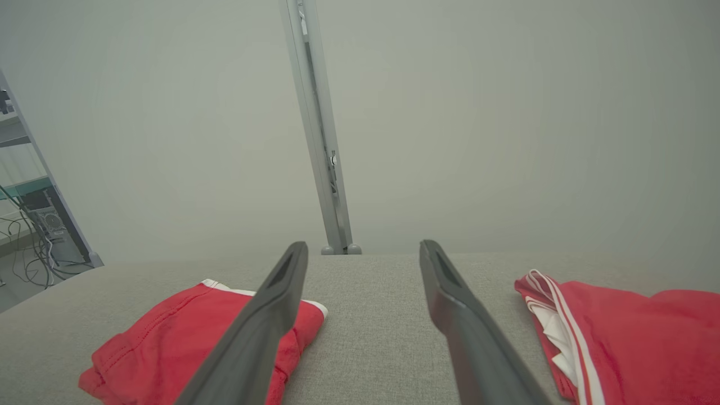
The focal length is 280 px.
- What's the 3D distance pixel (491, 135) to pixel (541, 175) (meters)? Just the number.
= 0.134
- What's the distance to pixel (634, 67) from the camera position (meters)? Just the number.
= 0.456
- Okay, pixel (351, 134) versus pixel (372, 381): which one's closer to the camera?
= pixel (372, 381)
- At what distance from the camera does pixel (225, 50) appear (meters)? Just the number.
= 0.608
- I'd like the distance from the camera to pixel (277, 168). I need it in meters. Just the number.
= 0.688
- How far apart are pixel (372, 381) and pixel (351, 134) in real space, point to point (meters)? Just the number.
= 0.501
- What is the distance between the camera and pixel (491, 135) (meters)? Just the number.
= 0.557
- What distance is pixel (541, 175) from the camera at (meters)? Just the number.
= 0.558
